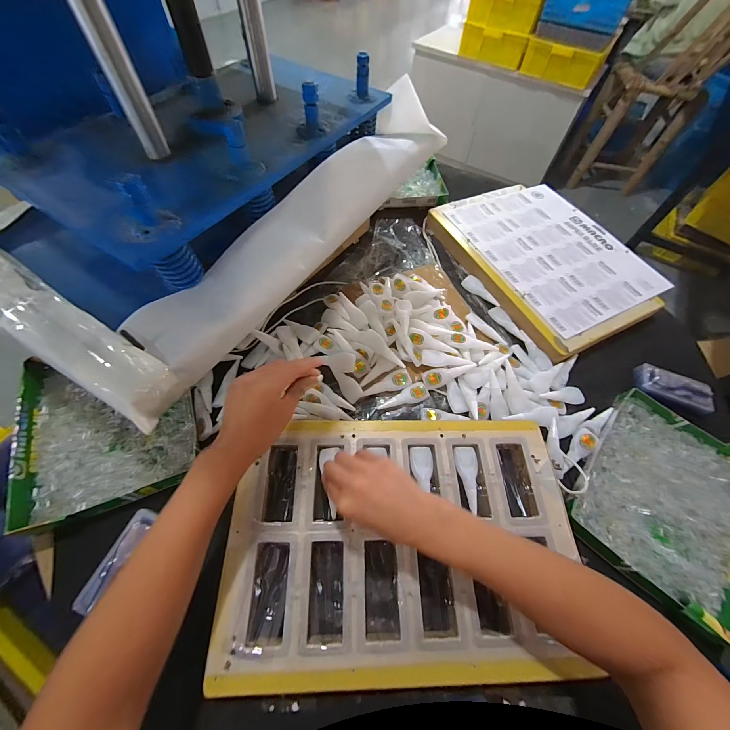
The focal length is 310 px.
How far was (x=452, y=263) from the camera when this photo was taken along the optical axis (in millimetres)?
657

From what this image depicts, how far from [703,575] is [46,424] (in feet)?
2.964

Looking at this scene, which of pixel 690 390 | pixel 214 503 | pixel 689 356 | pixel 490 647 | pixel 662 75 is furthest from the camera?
pixel 662 75

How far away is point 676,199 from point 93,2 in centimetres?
238.6

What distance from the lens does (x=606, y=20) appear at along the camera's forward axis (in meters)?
1.475

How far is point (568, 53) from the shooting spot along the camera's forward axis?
1561mm

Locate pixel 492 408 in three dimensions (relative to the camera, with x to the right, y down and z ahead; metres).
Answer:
(0.200, 0.069, 0.486)

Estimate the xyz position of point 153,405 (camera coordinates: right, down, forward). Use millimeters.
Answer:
(-220, 42, 321)

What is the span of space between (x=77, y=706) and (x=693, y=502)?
0.692m

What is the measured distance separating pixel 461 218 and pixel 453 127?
1.974 meters

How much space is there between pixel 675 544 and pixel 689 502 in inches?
2.65

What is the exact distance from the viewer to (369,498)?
0.303 meters

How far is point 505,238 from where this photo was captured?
2.122 feet

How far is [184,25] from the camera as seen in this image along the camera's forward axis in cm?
34.3

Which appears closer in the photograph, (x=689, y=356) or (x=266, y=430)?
(x=266, y=430)

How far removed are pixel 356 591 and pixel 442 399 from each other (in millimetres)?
283

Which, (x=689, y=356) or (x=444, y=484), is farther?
(x=689, y=356)

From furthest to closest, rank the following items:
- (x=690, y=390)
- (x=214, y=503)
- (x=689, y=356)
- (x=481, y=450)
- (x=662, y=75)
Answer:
1. (x=662, y=75)
2. (x=689, y=356)
3. (x=690, y=390)
4. (x=481, y=450)
5. (x=214, y=503)

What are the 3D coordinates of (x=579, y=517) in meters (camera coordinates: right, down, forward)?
(0.290, 0.207, 0.419)

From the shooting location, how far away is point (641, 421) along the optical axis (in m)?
0.495

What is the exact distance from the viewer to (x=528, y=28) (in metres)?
1.596

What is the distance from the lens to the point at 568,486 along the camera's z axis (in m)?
0.447

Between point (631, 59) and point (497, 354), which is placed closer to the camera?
point (497, 354)
